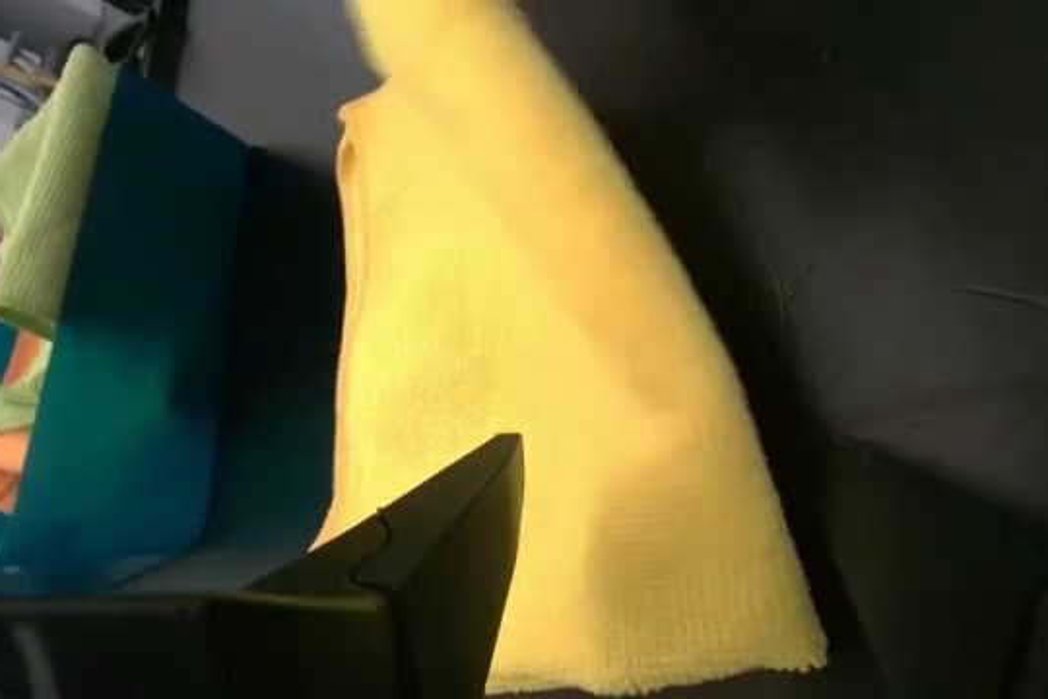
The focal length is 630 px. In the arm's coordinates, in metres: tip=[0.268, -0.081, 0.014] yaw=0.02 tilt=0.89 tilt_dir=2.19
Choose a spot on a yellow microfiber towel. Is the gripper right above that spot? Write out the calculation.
Yellow microfiber towel: at (528, 329)
Spot straight below the gripper: (715, 478)
Gap right in the picture ≈ -0.053 m
Gap up in the picture ≈ 0.045 m
Picture right, in the arm's axes = (cos(yaw), sin(yaw)) = (cos(0.02), sin(0.02)) = (1.000, 0.020)
Picture up, in the arm's axes = (-sin(yaw), cos(yaw)) = (-0.020, 1.000)
Move = gap right × picture right + gap up × picture up = -0.053 × (1.000, 0.020) + 0.045 × (-0.020, 1.000) = (-0.054, 0.044) m
Goal = tip + move = (0.268, -0.081) + (-0.054, 0.044) = (0.214, -0.037) m
Distance to move = √((-0.054)² + 0.044²) = 0.070 m
Lined up (within 0.02 m)? 0.070 ≥ 0.02, so no
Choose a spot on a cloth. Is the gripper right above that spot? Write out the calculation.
Cloth: at (41, 166)
Spot straight below the gripper: (715, 478)
Gap right in the picture ≈ -0.280 m
Gap up in the picture ≈ 0.153 m
Picture right, in the arm's axes = (cos(yaw), sin(yaw)) = (cos(0.02), sin(0.02)) = (1.000, 0.020)
Picture up, in the arm's axes = (-sin(yaw), cos(yaw)) = (-0.020, 1.000)
Move = gap right × picture right + gap up × picture up = -0.280 × (1.000, 0.020) + 0.153 × (-0.020, 1.000) = (-0.283, 0.147) m
Goal = tip + move = (0.268, -0.081) + (-0.283, 0.147) = (-0.015, 0.066) m
Distance to move = √((-0.283)² + 0.147²) = 0.319 m
Lined up (within 0.02 m)? 0.319 ≥ 0.02, so no
